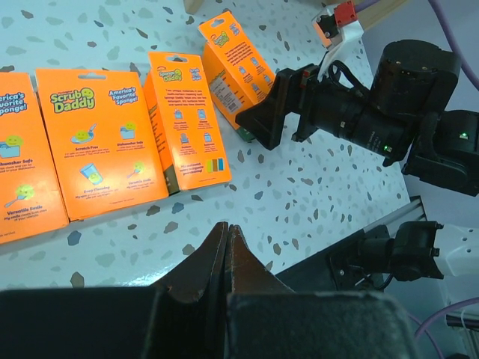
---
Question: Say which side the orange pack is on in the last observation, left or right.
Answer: Left

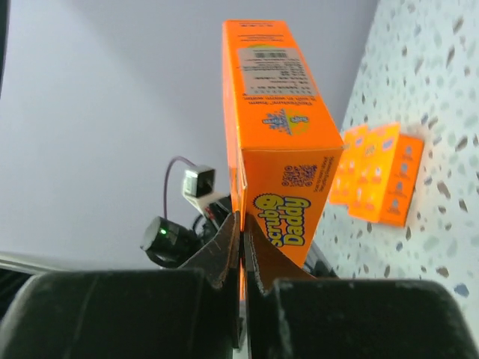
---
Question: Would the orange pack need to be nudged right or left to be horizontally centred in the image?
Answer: Left

